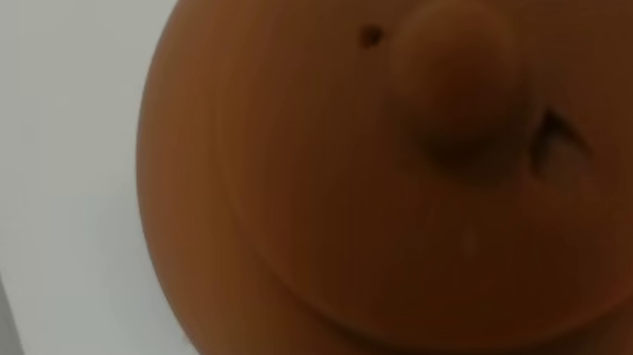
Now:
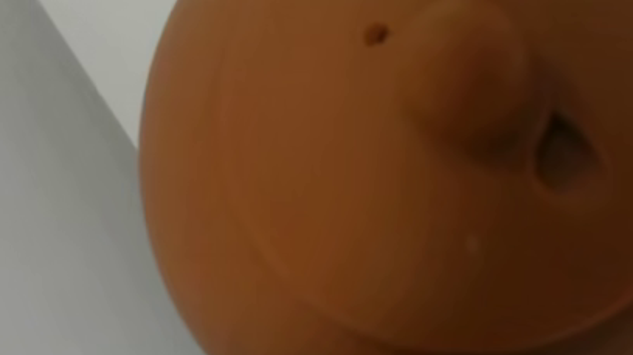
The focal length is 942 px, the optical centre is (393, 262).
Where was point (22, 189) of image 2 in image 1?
out of view
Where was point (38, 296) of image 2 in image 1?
out of view
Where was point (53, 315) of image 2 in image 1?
out of view
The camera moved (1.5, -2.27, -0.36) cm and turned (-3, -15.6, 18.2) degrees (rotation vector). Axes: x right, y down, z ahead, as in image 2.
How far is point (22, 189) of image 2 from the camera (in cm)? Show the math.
Match in image 1: out of view, so can't triangulate
Estimated depth: about 42.8 cm
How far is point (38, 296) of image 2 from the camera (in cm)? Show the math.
Match in image 1: out of view, so can't triangulate
Estimated depth: about 42.7 cm
